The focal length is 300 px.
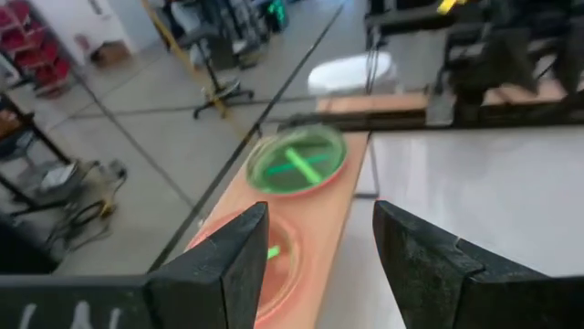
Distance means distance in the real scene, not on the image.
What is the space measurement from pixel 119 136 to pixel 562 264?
11.961ft

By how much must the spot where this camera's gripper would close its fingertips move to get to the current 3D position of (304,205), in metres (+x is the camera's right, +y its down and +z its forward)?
(0.003, 0.032, 0.289)

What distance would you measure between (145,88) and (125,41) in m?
1.960

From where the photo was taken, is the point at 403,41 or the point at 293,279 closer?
the point at 293,279

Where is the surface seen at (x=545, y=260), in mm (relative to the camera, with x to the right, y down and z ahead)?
(344, 128, 400)

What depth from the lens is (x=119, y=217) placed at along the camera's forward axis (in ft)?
6.921

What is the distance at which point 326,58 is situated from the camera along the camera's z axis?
129.72 inches

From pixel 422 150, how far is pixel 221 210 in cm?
44.2

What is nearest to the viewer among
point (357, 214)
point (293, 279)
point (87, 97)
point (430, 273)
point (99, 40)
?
point (430, 273)

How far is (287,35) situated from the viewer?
14.204ft

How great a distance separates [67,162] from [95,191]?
45.9cm

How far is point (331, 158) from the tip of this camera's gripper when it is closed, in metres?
0.329

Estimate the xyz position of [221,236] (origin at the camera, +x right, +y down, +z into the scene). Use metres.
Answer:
(-0.019, 0.018, 0.077)

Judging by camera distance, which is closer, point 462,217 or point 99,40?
point 462,217

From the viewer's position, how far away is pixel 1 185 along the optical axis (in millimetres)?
2139

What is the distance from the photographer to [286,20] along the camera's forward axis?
15.298 feet

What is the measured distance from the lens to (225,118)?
9.357 feet

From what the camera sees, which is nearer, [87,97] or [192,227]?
[192,227]

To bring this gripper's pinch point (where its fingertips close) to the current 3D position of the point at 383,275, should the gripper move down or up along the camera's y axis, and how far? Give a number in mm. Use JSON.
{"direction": "down", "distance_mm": 147}

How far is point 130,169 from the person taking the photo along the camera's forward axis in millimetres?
2600

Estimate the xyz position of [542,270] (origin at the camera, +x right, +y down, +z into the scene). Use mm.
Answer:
(334, 139, 392)

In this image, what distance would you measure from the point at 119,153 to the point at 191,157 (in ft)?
3.150

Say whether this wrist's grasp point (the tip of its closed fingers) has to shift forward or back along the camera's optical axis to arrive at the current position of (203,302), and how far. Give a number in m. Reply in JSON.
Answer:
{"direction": "back", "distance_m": 0.059}

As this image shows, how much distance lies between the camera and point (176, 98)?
11.945ft

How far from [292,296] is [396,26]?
0.899 meters

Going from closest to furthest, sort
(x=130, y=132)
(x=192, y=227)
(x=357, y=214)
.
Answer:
(x=357, y=214) < (x=192, y=227) < (x=130, y=132)

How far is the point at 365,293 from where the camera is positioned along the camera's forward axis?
0.437 metres
